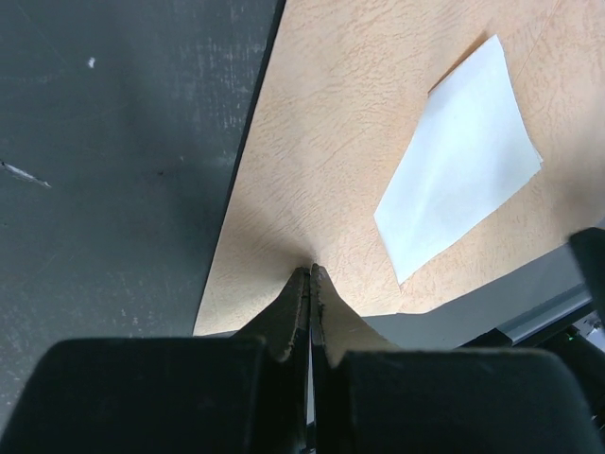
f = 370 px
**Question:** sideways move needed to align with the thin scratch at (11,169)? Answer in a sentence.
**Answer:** With respect to the gripper tips, the lateral displacement of the thin scratch at (11,169) is 2.7 inches to the left.

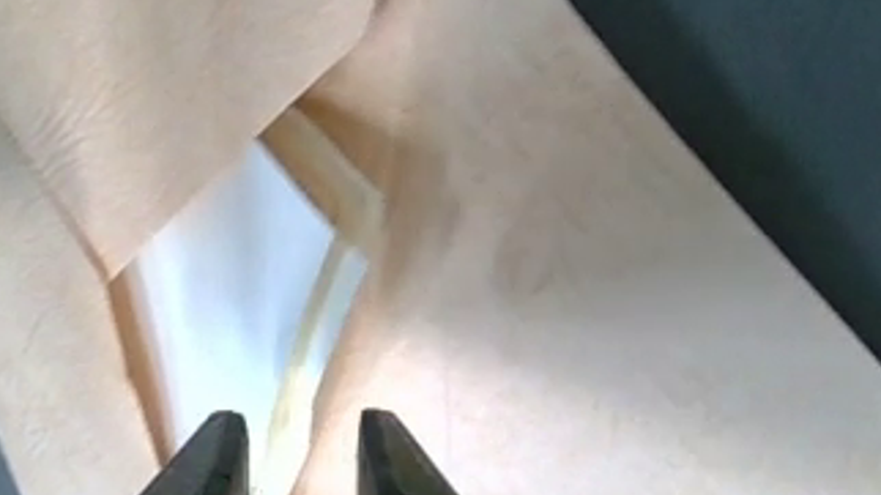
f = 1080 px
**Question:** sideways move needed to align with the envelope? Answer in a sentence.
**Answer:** With respect to the gripper tips, the lateral displacement of the envelope is 1.7 inches to the right.

